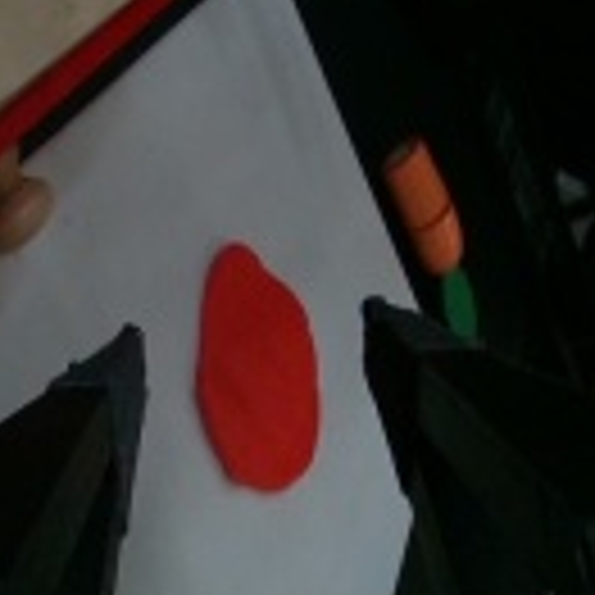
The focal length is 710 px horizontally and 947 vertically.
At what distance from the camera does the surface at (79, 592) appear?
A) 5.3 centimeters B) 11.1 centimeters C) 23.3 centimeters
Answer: B)
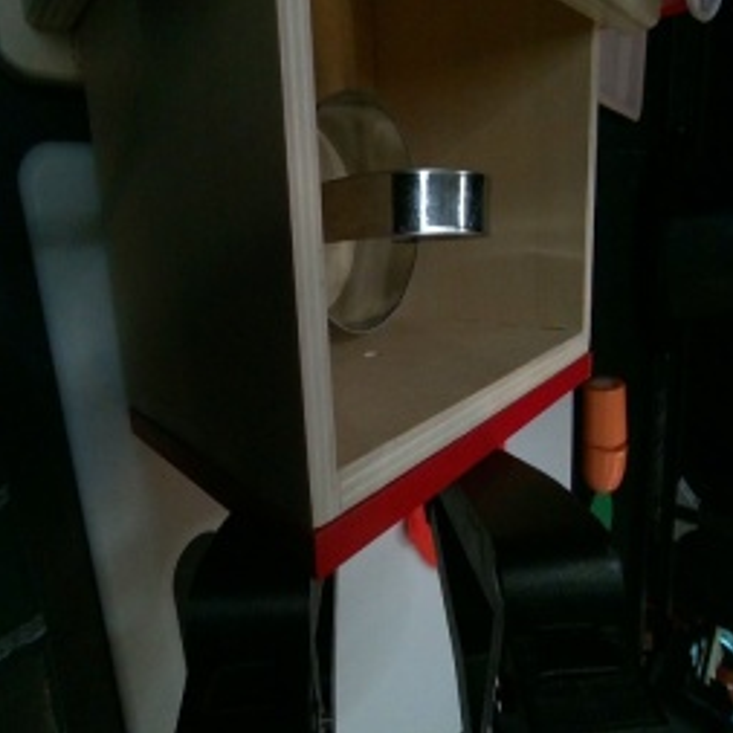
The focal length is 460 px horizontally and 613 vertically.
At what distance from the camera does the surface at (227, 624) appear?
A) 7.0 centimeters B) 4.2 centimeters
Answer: A)
